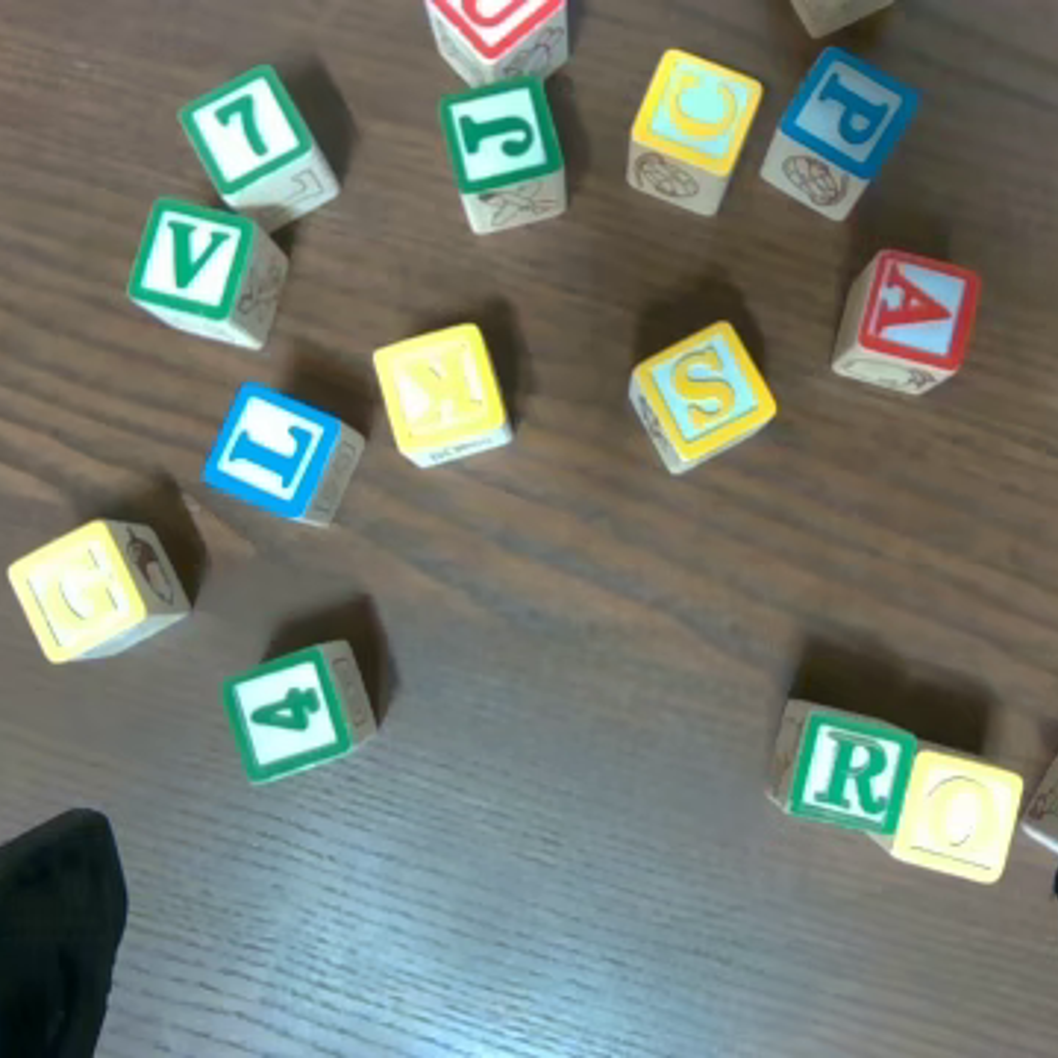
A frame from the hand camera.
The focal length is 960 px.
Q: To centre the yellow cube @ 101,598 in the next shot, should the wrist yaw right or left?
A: Left
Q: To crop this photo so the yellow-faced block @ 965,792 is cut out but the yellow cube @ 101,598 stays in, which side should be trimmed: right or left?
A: Right
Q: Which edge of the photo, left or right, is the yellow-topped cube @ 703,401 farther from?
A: Left
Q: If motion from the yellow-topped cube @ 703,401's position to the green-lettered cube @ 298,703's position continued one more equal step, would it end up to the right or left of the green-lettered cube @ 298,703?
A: Left
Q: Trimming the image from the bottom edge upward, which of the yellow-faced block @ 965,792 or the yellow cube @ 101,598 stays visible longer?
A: The yellow cube
